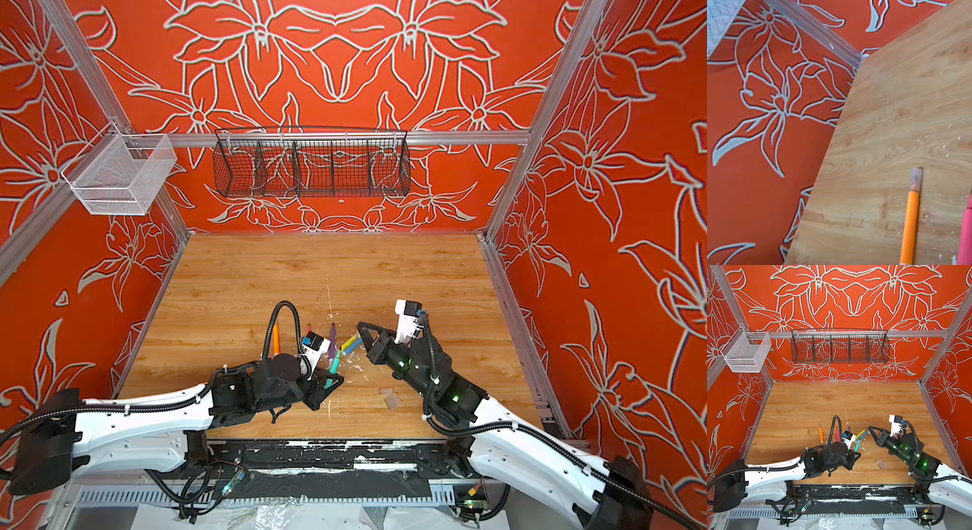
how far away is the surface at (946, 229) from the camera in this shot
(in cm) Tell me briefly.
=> Roughly 37.3 cm from the viewpoint.
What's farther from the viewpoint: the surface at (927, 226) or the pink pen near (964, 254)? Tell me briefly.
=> Looks like the surface at (927, 226).
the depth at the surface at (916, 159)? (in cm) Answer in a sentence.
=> It's 48.4 cm away.
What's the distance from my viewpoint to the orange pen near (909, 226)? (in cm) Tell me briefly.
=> Approximately 41.4 cm.
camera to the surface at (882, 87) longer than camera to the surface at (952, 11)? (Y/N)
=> Y
